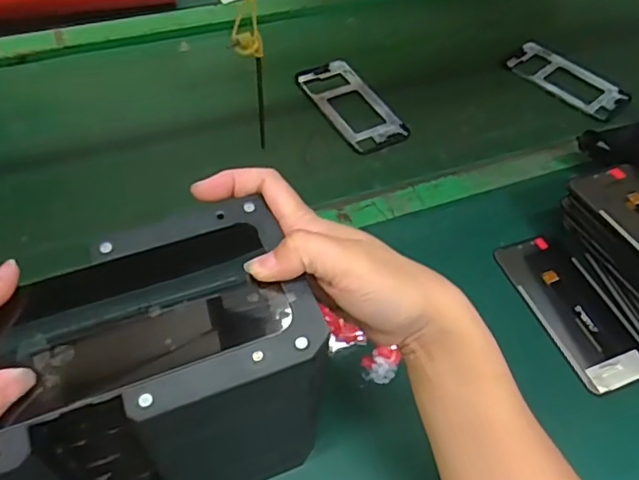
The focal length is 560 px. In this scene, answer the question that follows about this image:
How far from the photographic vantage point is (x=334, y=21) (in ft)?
2.649

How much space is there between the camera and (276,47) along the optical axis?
0.756 m

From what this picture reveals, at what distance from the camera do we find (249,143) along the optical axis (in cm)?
63.9

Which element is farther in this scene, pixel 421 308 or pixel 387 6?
pixel 387 6

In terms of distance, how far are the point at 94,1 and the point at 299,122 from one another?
0.370 metres

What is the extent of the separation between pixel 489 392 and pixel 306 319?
4.67 inches

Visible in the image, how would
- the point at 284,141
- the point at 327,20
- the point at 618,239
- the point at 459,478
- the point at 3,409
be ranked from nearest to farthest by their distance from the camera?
the point at 3,409 < the point at 459,478 < the point at 618,239 < the point at 284,141 < the point at 327,20

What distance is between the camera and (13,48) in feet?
2.302

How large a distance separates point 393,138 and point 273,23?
267mm

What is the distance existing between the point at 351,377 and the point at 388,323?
0.529 feet

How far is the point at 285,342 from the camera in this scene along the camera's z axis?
0.281 m

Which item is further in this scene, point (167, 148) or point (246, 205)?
point (167, 148)

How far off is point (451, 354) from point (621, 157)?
14.80 inches

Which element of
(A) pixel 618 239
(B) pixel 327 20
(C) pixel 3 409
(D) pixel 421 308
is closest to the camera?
(C) pixel 3 409

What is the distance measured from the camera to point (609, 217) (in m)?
0.484

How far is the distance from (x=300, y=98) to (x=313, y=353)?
0.466m

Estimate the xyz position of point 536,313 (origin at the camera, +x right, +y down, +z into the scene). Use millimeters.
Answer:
(195, 66, 506)

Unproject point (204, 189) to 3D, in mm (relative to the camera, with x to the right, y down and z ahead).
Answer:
(-68, -30, 333)

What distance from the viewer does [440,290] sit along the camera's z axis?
0.309 m

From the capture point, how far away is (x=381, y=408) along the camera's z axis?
1.461 ft

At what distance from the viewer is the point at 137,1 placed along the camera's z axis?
0.786 metres

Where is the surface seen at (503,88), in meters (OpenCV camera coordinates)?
(0.238, -0.196, 0.728)

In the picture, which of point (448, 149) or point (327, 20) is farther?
point (327, 20)
